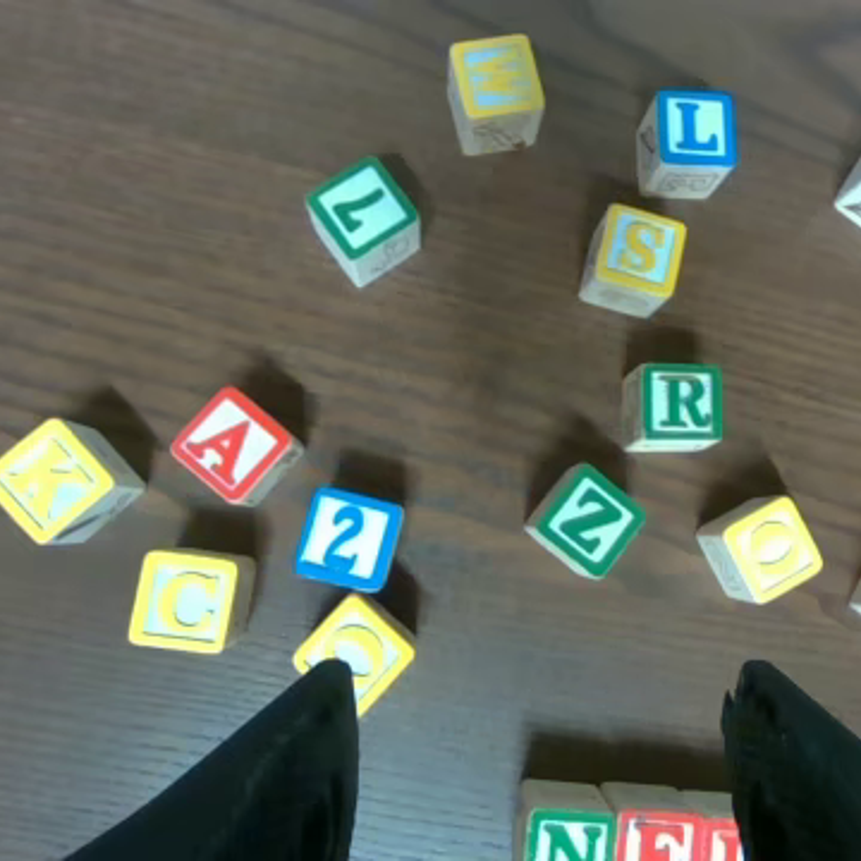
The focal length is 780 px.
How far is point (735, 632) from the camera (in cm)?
30.3
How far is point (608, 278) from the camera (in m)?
0.283
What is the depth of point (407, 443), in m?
0.295
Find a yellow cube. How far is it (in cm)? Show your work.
Pixel: (756, 548)
Opposite edges: (739, 507), (783, 595)
Size in the image = √((783 - 739)² + (595 - 507)²) = 98 px
True size ≈ 3.5 cm
Depth = focal length × true size / size in the image = 780 × 3.5 / 98 = 27.9 cm
